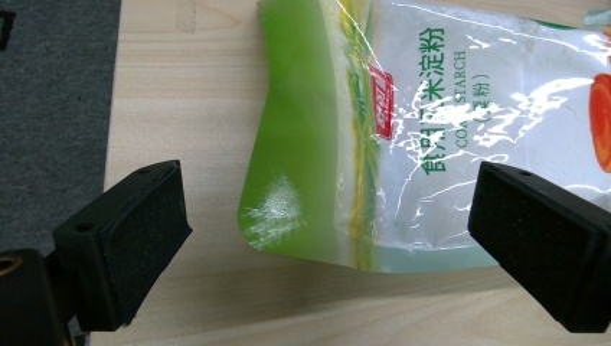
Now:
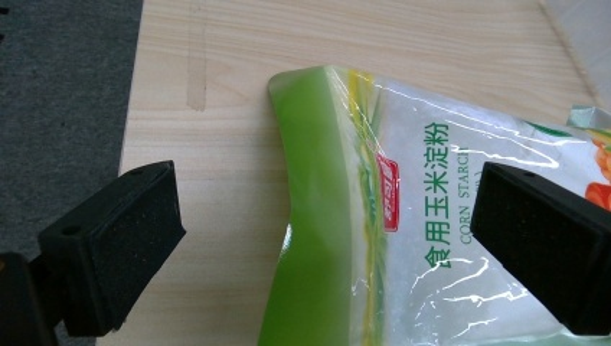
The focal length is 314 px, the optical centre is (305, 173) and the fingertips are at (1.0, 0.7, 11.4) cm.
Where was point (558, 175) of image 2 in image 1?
[561, 70]
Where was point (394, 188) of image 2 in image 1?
[387, 98]
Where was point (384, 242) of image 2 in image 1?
[375, 147]
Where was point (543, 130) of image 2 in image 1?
[548, 25]
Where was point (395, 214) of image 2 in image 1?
[389, 122]
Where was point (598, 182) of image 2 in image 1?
[606, 73]
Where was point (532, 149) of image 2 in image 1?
[534, 46]
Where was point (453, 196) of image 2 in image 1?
[449, 102]
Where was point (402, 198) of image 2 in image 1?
[396, 107]
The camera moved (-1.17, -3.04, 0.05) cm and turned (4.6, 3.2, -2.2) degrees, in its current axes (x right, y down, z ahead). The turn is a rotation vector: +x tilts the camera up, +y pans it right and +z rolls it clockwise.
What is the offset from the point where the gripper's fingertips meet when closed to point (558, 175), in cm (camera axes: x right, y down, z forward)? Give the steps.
Same point in image 1: (561, 70)
Lens distortion: small
Corrected for the turn = (561, 70) rotated by (-4.6, -3.2, 2.2) degrees = (531, 110)
Shift in y = 110 - 175 = -65 px
Pixels from centre = 110 - 173 = -63 px
Depth = (focal length * move down - pixels from centre * move ahead) / shift = (314 * (-3.04) - (-63) * 0.05) / (-65) = (-954.56 - (-3.15)) / (-65) = -951.41 / (-65) = 14.6 cm
Right of the camera = (x - centre x) * depth / focal length = (558 - 305) * 14.6 / 314 = 11.8 cm
Down from the camera = (y - centre y) * depth / focal length = (175 - 173) * 14.6 / 314 = 0.1 cm
From the fingertips = (right, down, depth) - fingertips = (11.8, 0.1, 14.6) - (1.0, 0.7, 11.4) = (10.8, -0.6, 3.2) cm
Would closing now pinch that exact spot? no
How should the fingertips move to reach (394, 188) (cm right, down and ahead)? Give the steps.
Same point in image 1: (387, 98)
Lens distortion: small
Corrected for the turn = (387, 98) rotated by (-4.6, -3.2, 2.2) degrees = (370, 128)
Shift in y = 128 - 188 = -60 px
Pixels from centre = 128 - 173 = -45 px
Depth = (focal length * move down - pixels from centre * move ahead) / shift = (314 * (-3.04) - (-45) * 0.05) / (-60) = (-954.56 - (-2.25)) / (-60) = -952.31 / (-60) = 15.9 cm
Right of the camera = (x - centre x) * depth / focal length = (394 - 305) * 15.9 / 314 = 4.5 cm
Down from the camera = (y - centre y) * depth / focal length = (188 - 173) * 15.9 / 314 = 0.8 cm
From the fingertips = (right, down, depth) - fingertips = (4.5, 0.8, 15.9) - (1.0, 0.7, 11.4) = (3.5, 0.1, 4.5) cm
Would closing now pinch that exact spot? no
